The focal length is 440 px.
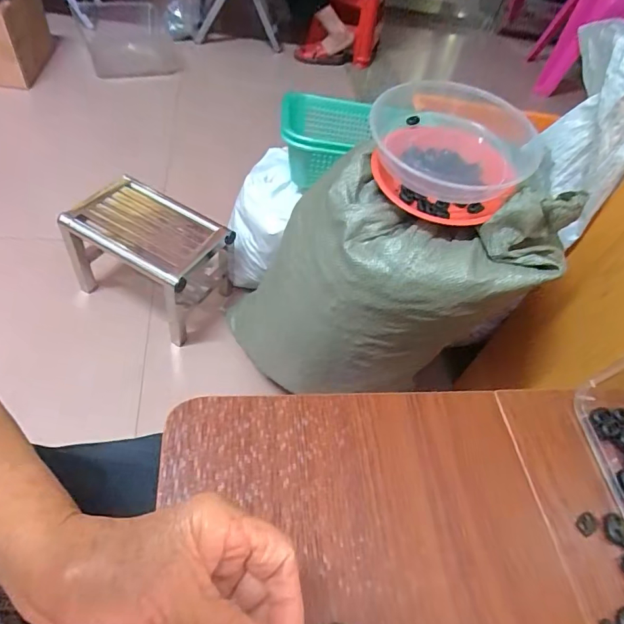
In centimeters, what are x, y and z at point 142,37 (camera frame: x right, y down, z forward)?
(-65.8, -106.5, 171.1)

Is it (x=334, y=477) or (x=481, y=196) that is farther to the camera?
(x=481, y=196)

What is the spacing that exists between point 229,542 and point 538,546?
0.251 metres

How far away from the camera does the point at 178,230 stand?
0.902 metres

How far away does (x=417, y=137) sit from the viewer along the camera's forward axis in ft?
2.139

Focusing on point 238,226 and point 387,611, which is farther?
point 238,226

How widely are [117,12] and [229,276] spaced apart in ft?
4.723

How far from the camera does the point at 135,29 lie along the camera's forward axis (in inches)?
67.66

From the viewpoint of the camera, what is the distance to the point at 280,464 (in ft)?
1.088

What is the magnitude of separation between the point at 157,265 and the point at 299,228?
1.060 feet

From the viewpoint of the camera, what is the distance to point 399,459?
35.3 cm

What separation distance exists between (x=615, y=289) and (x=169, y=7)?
6.976 feet

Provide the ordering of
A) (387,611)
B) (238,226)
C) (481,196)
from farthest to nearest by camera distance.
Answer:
(238,226) → (481,196) → (387,611)

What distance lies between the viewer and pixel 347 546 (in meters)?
0.310

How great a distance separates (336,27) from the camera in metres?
1.972

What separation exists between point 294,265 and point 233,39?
185.8cm

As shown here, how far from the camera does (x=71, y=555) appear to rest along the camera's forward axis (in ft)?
0.629

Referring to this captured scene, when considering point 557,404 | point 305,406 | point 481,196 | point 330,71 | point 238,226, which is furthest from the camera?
point 330,71

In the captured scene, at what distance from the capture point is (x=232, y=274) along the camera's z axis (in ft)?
3.511

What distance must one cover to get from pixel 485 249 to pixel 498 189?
0.082 meters

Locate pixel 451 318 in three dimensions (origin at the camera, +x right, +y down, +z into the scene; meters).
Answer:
(0.182, 0.008, 0.577)

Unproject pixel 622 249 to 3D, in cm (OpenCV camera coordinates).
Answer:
(43.2, -8.7, 61.5)

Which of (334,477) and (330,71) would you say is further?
(330,71)
